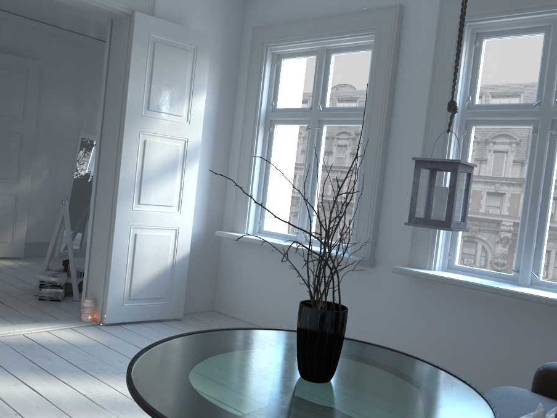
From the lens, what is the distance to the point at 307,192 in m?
4.37

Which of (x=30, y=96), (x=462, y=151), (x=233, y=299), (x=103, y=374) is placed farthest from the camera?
(x=30, y=96)

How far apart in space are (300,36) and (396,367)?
2952mm

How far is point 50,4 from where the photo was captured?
18.6 feet

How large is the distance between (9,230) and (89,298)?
8.96ft

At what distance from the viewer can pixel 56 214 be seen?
6.93 m

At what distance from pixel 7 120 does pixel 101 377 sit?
4.28m

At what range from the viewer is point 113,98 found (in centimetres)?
414

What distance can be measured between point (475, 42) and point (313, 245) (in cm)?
185

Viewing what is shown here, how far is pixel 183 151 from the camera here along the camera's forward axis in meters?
4.37

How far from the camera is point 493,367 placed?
131 inches

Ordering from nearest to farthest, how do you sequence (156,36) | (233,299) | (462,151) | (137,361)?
1. (137,361)
2. (462,151)
3. (156,36)
4. (233,299)

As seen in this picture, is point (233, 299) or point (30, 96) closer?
point (233, 299)

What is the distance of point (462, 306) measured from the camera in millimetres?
3476

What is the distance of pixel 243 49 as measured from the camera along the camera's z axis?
16.0 ft

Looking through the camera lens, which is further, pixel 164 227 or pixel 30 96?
pixel 30 96

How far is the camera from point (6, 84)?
6193 millimetres

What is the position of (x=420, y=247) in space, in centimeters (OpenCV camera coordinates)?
(94, 25, 361)

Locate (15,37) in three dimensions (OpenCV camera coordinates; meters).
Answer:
(-3.05, -1.99, 6.33)

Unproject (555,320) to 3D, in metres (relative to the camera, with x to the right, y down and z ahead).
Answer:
(1.58, 0.63, 3.12)

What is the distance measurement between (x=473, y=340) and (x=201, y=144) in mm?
2645

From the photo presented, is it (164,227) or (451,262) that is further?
(164,227)

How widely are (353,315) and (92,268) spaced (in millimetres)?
2046
